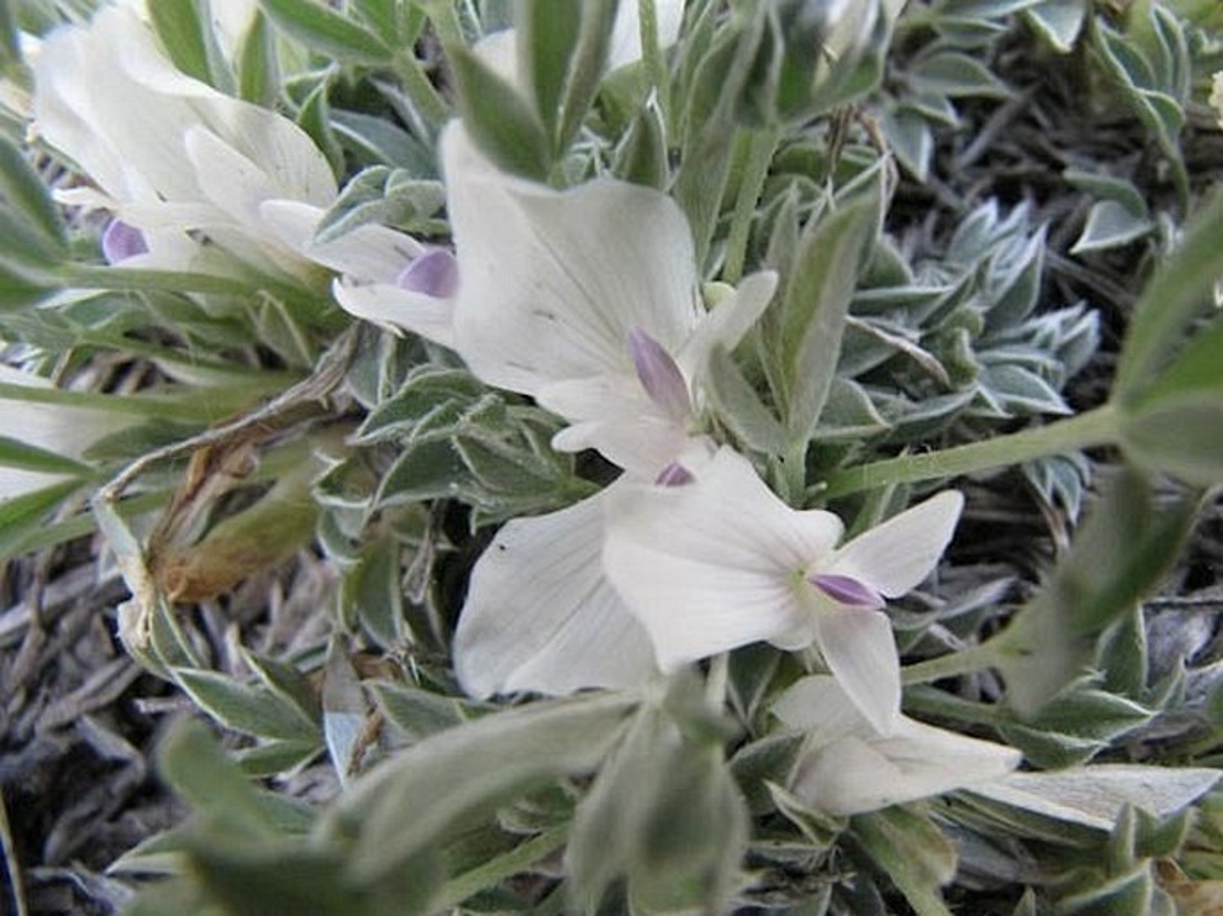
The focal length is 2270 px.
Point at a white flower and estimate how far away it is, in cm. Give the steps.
Location: (575, 306)
Endpoints: (450, 220), (700, 377)
Span in the image = √((700 − 450)² + (377 − 220)²) = 295 px
Actual span ≈ 1.3 cm
Depth = focal length × actual span ÷ span in the image = 2270 × 1.3 ÷ 295 = 10.0 cm
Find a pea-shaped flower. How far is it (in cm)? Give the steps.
Location: (877, 756)
Endpoints: (773, 713), (1009, 772)
Span in the image = √((1009 − 773)² + (772 − 713)²) = 243 px
Actual span ≈ 1.1 cm
Depth = focal length × actual span ÷ span in the image = 2270 × 1.1 ÷ 243 = 10.3 cm
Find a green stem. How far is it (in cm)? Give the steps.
Location: (982, 454)
Endpoints: (822, 490), (1114, 425)
Span in the image = √((1114 − 822)² + (490 − 425)²) = 299 px
Actual span ≈ 1.3 cm
Depth = focal length × actual span ÷ span in the image = 2270 × 1.3 ÷ 299 = 9.9 cm
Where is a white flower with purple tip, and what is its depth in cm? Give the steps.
Location: (768, 575)
Endpoints: (607, 536), (907, 590)
Span in the image = √((907 − 607)² + (590 − 536)²) = 305 px
Actual span ≈ 1.4 cm
Depth = focal length × actual span ÷ span in the image = 2270 × 1.4 ÷ 305 = 10.4 cm
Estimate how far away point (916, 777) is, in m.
0.10
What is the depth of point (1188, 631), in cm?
12.8
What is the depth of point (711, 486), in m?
0.10
